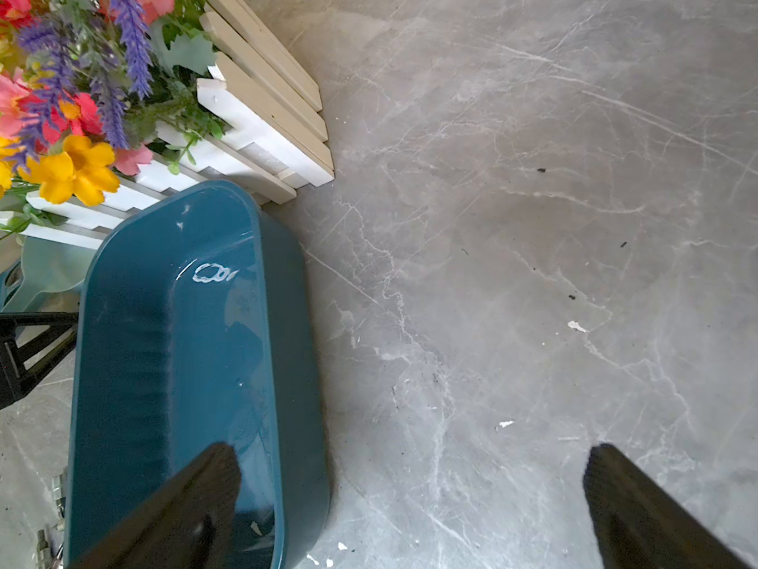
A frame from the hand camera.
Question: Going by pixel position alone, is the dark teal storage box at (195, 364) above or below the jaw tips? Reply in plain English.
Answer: The dark teal storage box at (195, 364) appears above the jaw tips in the photo.

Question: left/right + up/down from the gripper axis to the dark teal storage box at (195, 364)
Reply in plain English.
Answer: Move 17.6cm to the left and 13.0cm down.

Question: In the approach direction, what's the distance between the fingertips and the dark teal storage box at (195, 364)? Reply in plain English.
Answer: Still 17.3cm.

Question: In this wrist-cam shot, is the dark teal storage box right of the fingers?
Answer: no

